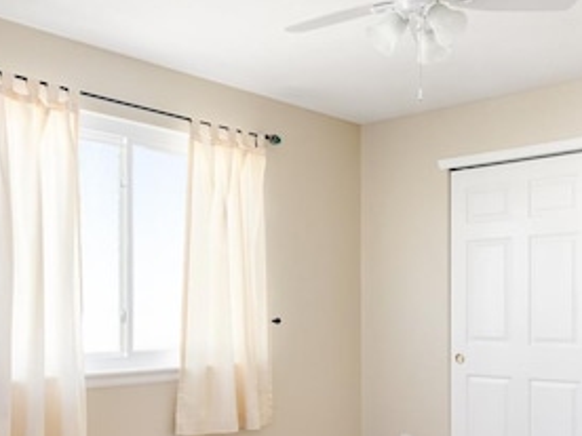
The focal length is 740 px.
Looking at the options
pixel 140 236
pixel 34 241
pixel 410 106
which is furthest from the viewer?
pixel 410 106

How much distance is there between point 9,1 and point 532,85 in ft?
8.50

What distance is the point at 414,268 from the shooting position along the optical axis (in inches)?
182

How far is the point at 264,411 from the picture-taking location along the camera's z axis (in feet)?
13.4

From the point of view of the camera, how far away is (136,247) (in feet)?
12.5

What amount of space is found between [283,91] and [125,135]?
98cm

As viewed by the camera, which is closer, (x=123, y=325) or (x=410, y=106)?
(x=123, y=325)

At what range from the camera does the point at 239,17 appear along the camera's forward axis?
330 cm

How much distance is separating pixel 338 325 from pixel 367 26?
7.37 ft

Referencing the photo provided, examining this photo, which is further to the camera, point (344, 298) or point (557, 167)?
point (344, 298)

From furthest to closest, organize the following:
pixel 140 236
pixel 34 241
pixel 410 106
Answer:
pixel 410 106, pixel 140 236, pixel 34 241

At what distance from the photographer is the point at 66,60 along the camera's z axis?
356cm

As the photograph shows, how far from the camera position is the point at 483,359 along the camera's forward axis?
13.9 ft

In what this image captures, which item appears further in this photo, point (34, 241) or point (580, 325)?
point (580, 325)

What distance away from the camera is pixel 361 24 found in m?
3.32

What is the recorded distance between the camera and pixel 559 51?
11.7ft

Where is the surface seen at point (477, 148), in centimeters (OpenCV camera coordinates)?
(110, -40, 437)

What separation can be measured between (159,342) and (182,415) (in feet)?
1.31

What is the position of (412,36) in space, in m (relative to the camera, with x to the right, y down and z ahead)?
(0.44, -0.64, 2.73)

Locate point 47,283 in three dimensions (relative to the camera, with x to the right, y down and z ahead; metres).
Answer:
(-1.04, 0.29, 3.28)

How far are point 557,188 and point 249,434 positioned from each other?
219 centimetres

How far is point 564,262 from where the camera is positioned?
3949mm

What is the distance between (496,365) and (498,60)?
1.71 meters
